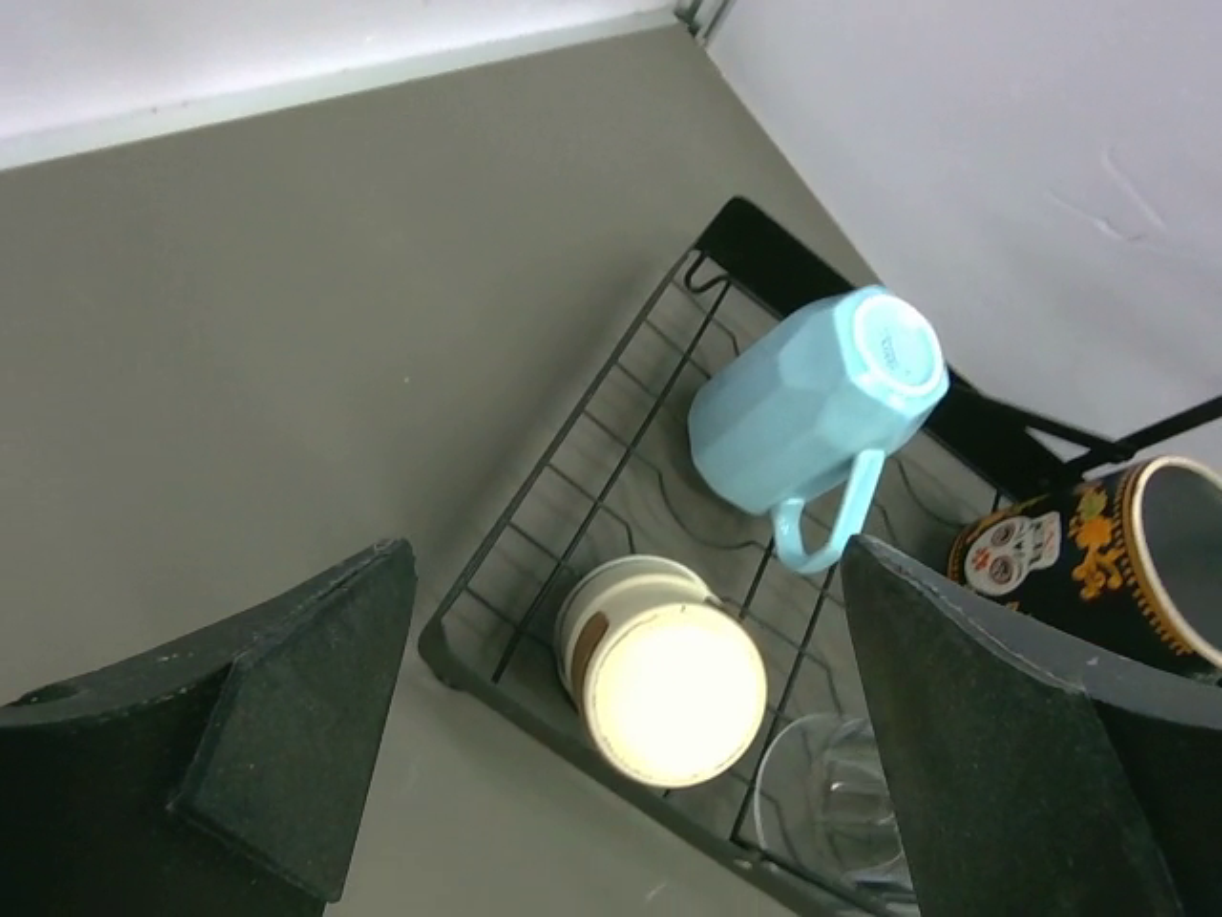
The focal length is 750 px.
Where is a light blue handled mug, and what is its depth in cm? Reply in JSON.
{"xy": [804, 419], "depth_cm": 32.0}
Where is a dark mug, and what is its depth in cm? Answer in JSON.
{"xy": [1114, 558], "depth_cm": 32.8}
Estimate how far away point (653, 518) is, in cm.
37.2
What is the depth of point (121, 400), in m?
0.31
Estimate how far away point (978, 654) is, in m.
0.09
